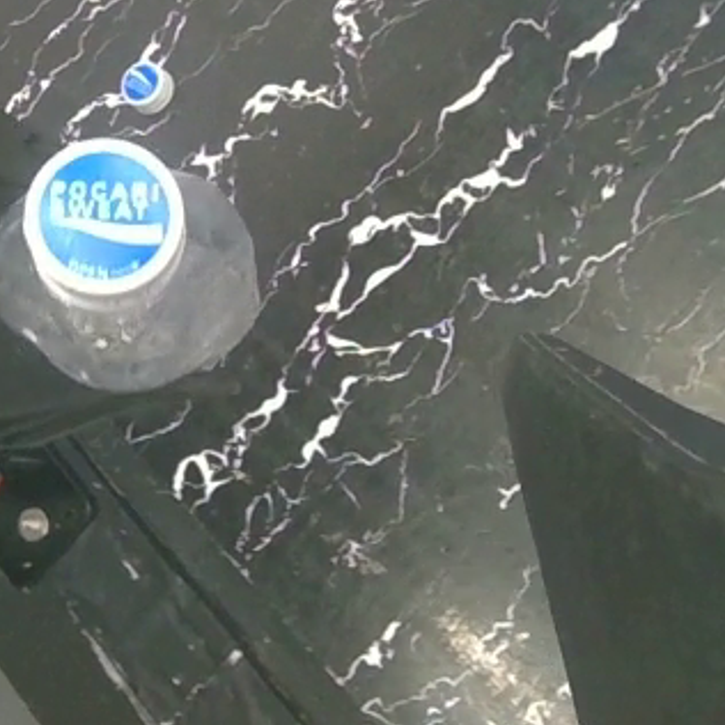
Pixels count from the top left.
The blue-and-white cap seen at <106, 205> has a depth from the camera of 18.0 centimetres.
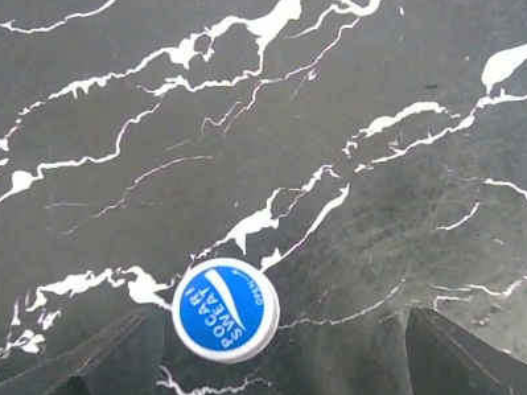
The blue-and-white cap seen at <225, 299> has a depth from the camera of 16.4 centimetres.
